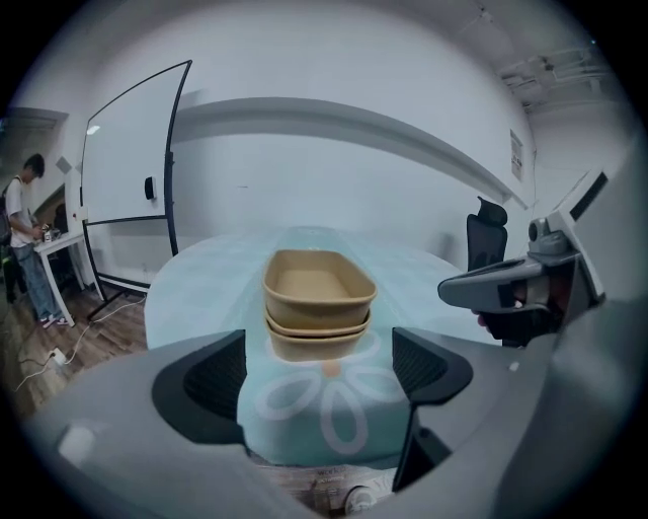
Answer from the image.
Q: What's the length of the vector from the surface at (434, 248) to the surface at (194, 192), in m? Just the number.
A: 1.963
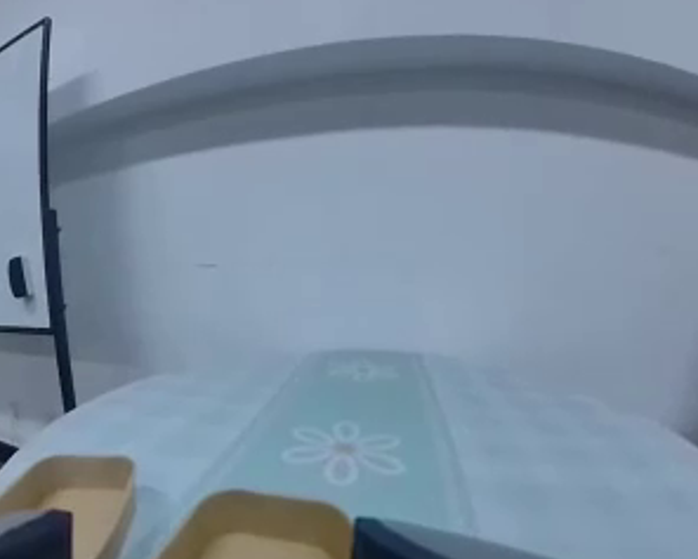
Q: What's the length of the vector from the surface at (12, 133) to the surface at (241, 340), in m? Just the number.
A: 0.925
